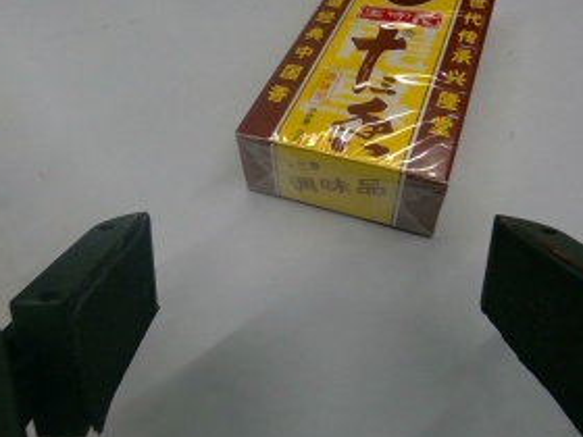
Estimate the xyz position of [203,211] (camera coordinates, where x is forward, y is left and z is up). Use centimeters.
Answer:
(14.4, 2.8, 0.2)

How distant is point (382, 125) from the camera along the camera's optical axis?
0.416 feet

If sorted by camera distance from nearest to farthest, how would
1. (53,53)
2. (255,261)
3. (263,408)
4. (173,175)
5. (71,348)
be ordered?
(71,348) → (263,408) → (255,261) → (173,175) → (53,53)

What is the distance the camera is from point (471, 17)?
153 millimetres

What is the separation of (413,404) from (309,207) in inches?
2.48

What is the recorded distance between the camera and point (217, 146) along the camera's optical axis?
0.525 ft

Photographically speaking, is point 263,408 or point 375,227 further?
point 375,227

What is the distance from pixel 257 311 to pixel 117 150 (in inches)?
3.31

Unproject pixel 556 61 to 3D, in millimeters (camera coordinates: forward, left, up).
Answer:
(174, -101, 60)

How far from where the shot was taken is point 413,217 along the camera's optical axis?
0.129m

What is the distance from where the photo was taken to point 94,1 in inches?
9.04

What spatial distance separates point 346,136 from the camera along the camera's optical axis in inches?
4.93

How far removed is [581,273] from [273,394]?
7.1cm

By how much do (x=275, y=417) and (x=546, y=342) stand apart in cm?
6.1

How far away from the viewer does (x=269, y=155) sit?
0.432 ft

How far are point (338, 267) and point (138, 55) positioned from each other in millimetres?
138

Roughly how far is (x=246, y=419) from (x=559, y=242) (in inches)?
3.03

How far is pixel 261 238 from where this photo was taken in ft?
0.447

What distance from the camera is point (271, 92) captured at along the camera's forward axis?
13.9 centimetres

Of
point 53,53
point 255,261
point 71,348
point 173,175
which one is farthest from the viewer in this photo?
point 53,53

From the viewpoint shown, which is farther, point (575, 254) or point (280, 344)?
point (280, 344)

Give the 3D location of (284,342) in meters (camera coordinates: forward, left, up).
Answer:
(0.117, 0.002, -0.032)

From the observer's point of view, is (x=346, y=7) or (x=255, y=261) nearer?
(x=255, y=261)
